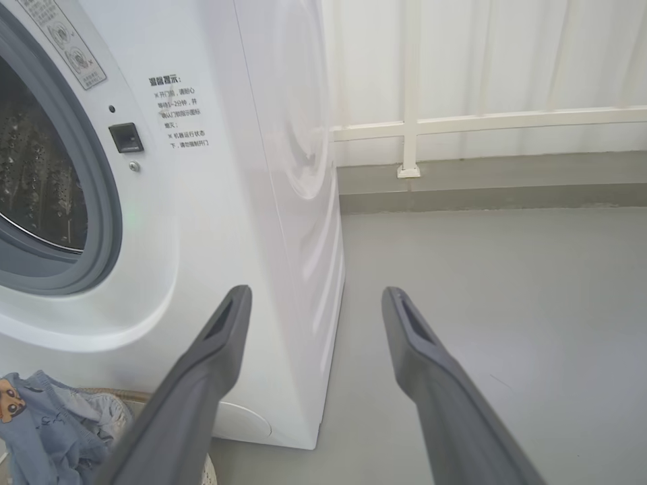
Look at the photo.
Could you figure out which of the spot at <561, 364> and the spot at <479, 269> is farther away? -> the spot at <479, 269>
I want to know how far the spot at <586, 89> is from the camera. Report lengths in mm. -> 999 millimeters
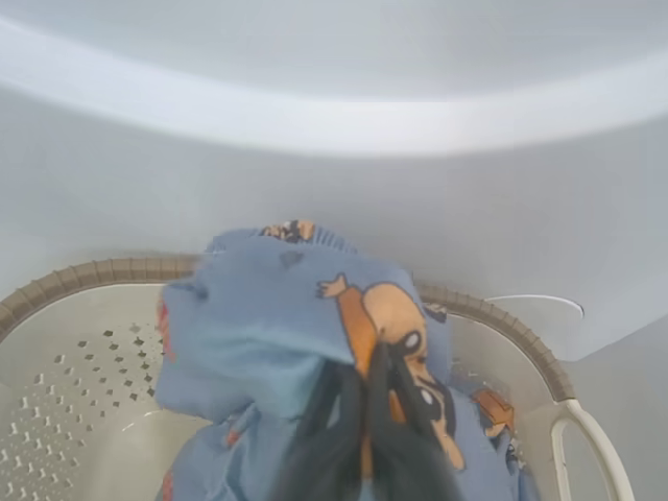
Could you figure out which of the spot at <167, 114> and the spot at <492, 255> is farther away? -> the spot at <492, 255>
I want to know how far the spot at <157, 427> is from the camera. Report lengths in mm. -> 328 millimeters
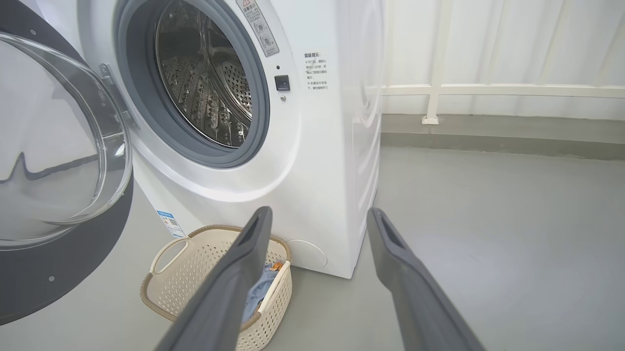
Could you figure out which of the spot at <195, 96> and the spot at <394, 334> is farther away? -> the spot at <195, 96>
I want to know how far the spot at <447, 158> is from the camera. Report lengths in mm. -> 1008 millimeters
